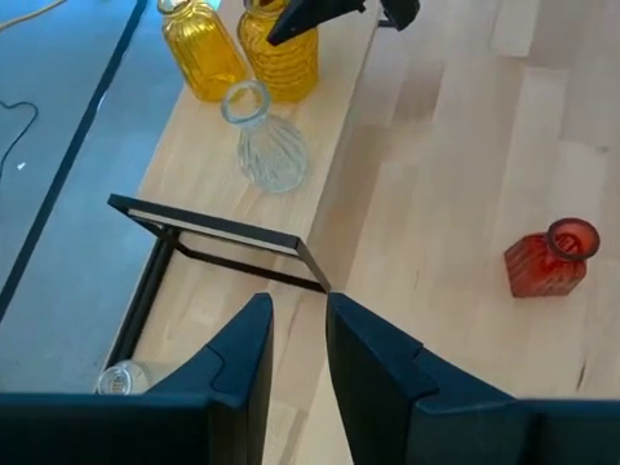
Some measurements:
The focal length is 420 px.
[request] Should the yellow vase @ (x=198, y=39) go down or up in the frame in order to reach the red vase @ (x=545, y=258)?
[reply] down
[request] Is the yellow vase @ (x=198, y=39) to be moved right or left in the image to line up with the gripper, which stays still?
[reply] right
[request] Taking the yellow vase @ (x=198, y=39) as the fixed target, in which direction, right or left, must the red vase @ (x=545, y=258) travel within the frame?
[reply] left
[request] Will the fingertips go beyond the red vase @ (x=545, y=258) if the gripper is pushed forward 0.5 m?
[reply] yes
